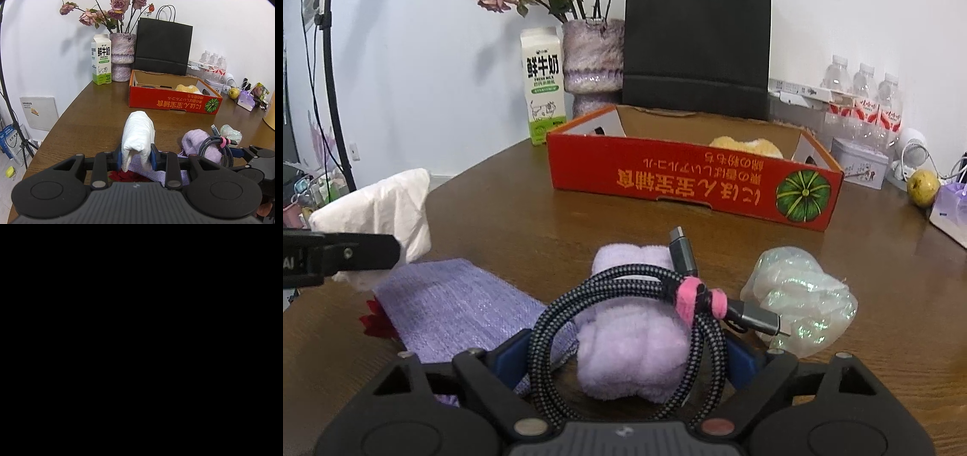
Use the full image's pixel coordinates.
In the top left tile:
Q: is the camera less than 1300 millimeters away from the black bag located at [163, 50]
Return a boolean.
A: true
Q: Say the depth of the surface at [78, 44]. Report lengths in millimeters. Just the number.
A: 596
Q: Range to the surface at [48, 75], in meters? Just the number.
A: 0.681
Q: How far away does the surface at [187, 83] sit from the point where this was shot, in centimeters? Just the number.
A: 57.6
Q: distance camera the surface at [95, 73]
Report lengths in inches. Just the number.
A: 21.2
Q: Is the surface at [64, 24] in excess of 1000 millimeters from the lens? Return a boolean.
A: false
